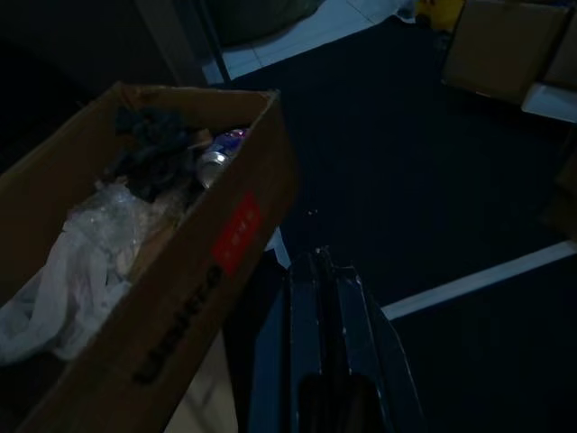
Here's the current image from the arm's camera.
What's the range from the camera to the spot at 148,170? 0.461 metres, roughly.
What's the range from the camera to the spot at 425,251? 0.884 metres, roughly.
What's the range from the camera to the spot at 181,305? 0.393 metres, roughly.
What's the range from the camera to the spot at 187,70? 0.755 metres, roughly.
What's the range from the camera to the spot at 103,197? 0.519 metres, roughly.
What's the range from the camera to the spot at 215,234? 0.421 metres, roughly.
